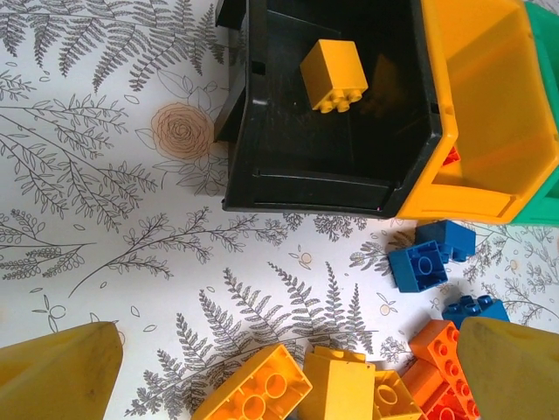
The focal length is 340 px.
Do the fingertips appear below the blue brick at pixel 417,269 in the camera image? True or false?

True

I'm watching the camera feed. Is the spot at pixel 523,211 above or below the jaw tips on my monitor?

Above

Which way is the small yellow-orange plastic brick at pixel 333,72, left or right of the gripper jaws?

Right

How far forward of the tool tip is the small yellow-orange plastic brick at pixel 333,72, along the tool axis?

Approx. 18.6 centimetres

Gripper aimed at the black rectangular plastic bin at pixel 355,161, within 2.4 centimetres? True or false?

False

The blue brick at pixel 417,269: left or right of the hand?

Right

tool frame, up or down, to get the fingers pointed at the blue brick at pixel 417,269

Down

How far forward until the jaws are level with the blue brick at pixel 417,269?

Approx. 13.2 centimetres

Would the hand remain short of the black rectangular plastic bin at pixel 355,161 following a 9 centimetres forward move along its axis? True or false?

True

